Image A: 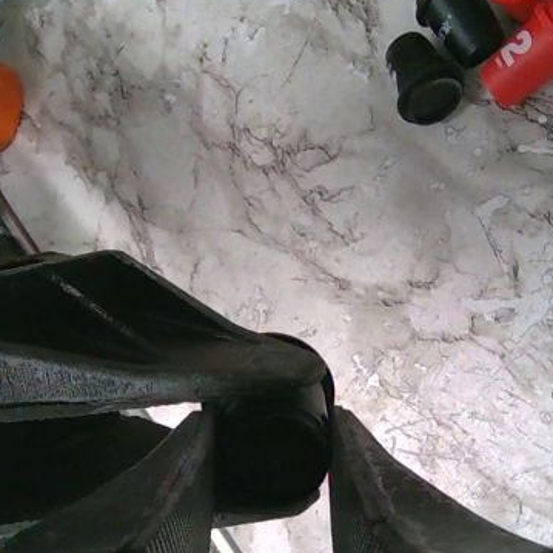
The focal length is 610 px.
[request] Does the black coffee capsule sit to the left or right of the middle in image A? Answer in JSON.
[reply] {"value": "right"}
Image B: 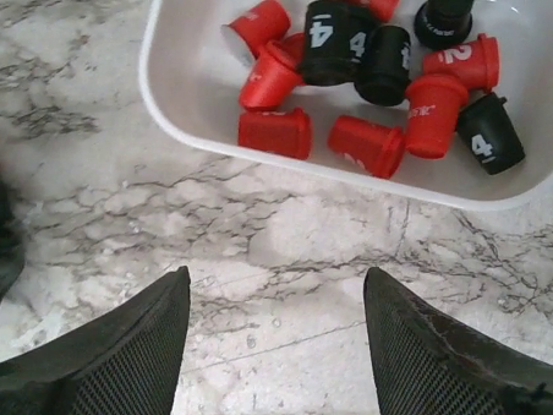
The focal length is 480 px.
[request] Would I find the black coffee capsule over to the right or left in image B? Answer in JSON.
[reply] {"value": "right"}
